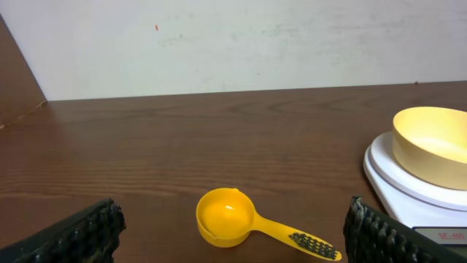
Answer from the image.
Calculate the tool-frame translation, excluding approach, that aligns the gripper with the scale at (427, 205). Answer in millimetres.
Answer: The gripper should go 208 mm right and 111 mm down.
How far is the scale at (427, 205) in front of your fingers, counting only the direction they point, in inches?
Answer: Looks like 4.8 in.
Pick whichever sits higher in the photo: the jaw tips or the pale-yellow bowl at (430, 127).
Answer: In the photo, the pale-yellow bowl at (430, 127) appears higher than the jaw tips.
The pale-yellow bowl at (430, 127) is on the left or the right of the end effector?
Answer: Right, no doubt.
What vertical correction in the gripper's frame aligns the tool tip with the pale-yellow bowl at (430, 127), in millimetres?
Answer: Go 57 mm down.
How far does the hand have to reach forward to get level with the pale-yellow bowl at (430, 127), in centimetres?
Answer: About 20.5 cm.
